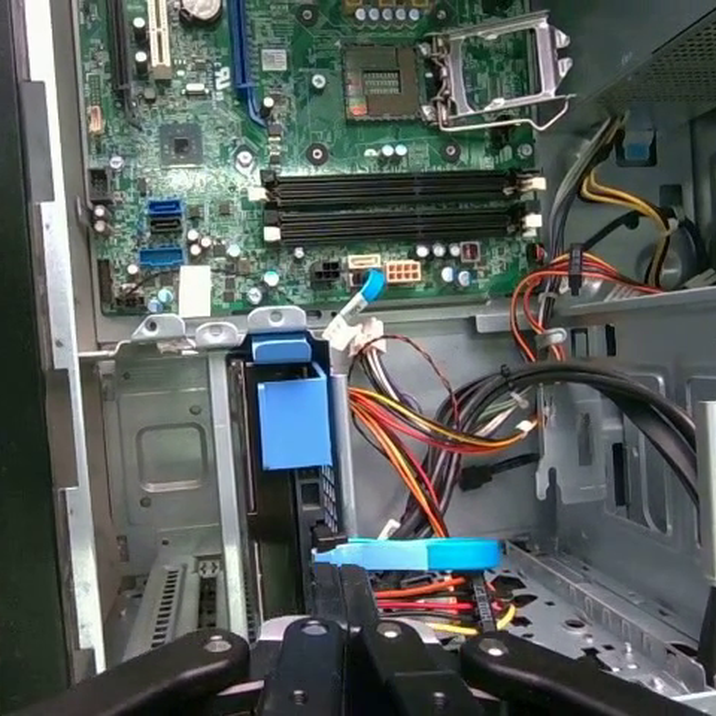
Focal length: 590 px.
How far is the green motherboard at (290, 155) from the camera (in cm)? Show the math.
True size ≈ 24.4 cm
Opposite edges: (89, 158), (533, 152)
Apparent size = √((533 − 89)² + (158 − 152)²) = 444 px
Depth = focal length × true size ÷ apparent size = 590 × 24.4 ÷ 444 = 32.4 cm
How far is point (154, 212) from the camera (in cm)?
30.5
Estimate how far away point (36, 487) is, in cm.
15.5
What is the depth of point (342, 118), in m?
0.321
